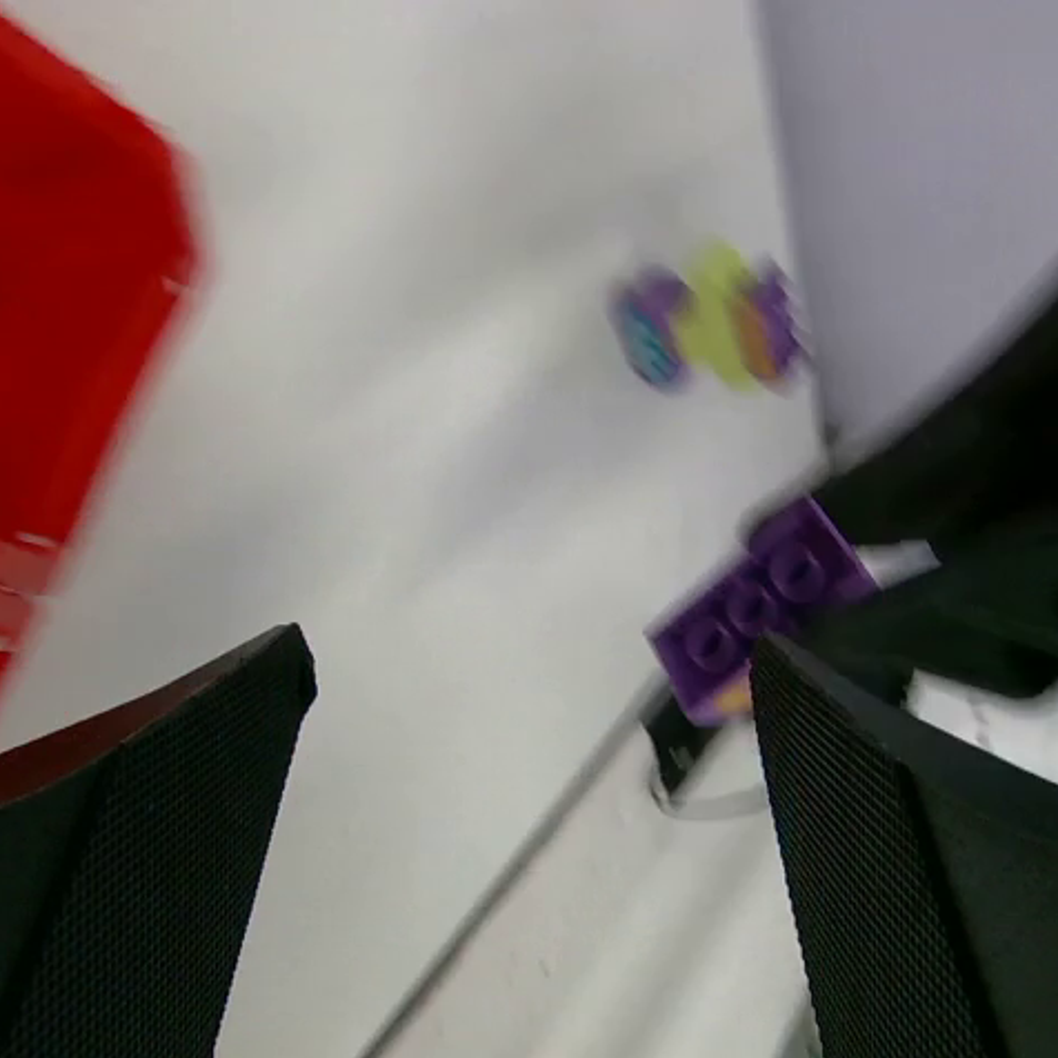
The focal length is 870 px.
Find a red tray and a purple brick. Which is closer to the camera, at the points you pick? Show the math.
Red tray: pixel (21, 250), depth ≈ 26.4 cm
Purple brick: pixel (796, 567), depth ≈ 22.7 cm
Depths: 22.7 < 26.4
Answer: purple brick
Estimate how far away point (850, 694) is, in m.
0.112
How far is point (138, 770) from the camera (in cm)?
9.2
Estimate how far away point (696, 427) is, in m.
0.604
